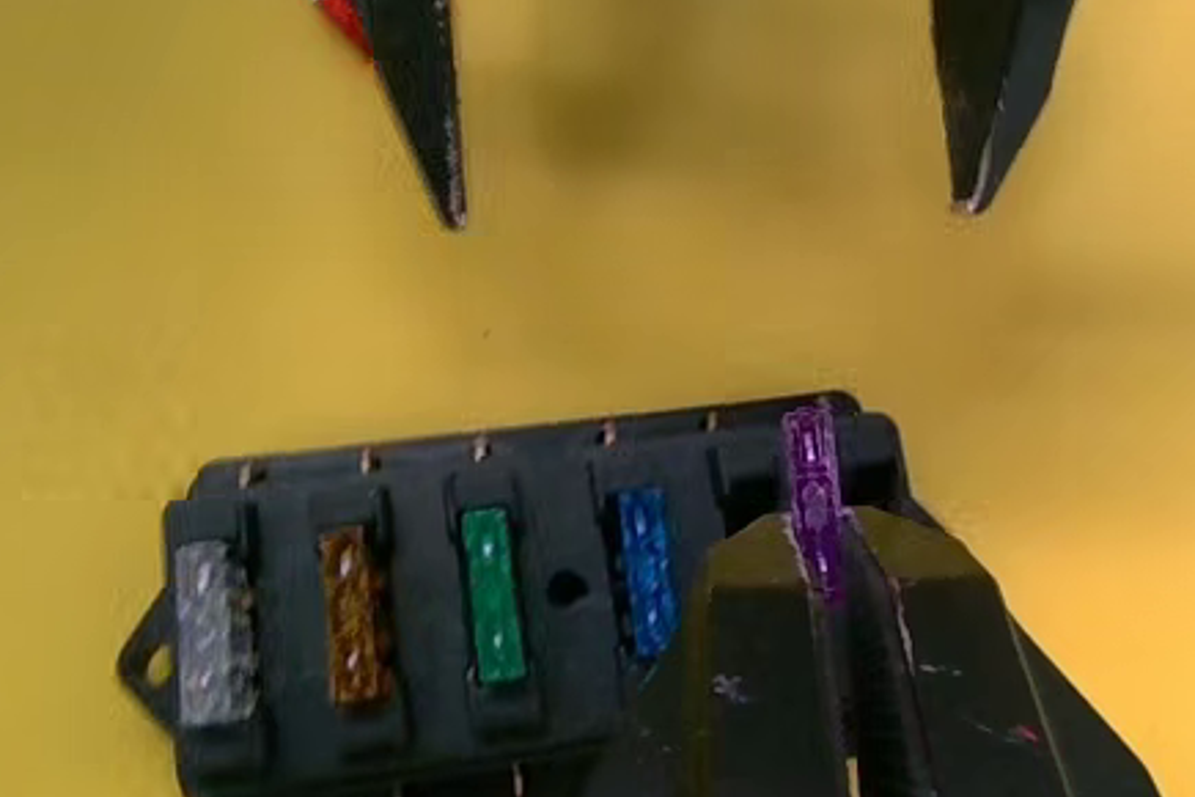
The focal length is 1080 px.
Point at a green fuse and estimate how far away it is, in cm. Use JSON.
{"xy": [495, 627], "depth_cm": 12.7}
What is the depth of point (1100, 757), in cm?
6.8
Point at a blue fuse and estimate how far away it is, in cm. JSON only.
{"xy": [644, 504], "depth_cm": 13.3}
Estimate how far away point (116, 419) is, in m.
0.151
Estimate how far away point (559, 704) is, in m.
0.129
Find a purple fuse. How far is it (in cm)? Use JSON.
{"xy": [809, 427], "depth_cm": 11.3}
